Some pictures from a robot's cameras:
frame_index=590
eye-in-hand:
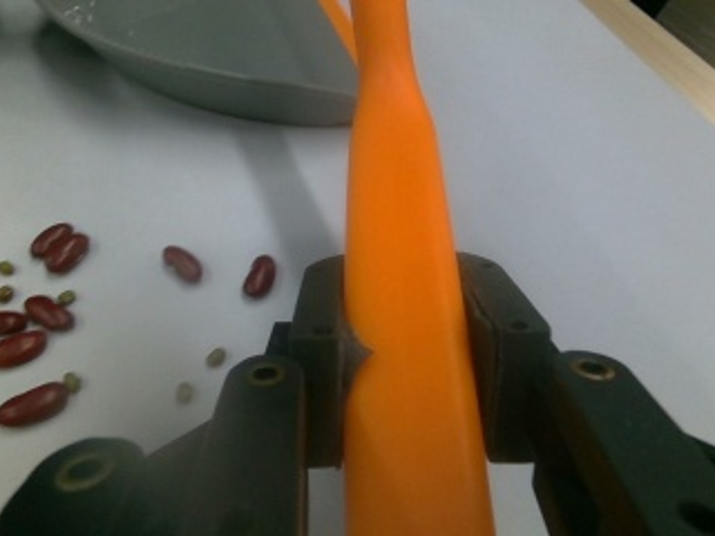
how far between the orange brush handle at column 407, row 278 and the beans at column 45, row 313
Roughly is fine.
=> 5 inches
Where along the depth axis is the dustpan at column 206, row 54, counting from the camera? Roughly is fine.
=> 9 inches
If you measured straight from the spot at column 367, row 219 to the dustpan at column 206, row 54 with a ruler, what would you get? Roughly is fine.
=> 7 inches
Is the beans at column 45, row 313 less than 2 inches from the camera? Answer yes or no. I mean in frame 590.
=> no
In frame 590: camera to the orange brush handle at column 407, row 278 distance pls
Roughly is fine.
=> 3 inches
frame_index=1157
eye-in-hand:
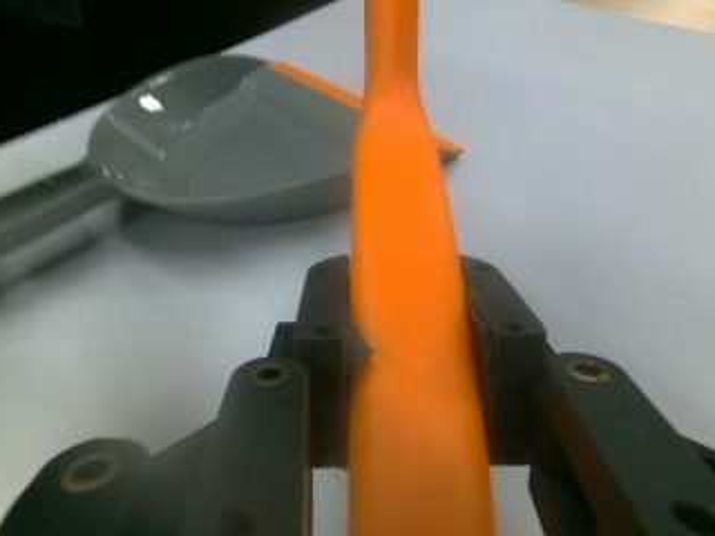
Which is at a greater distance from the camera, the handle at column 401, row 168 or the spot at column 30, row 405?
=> the spot at column 30, row 405
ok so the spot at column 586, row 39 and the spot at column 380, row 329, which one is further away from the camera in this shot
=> the spot at column 586, row 39
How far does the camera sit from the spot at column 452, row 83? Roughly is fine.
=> 12 inches
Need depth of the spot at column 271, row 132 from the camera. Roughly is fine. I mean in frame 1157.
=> 11 inches
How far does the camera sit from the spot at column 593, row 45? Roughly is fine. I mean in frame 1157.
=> 12 inches
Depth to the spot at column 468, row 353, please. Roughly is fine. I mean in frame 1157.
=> 3 inches
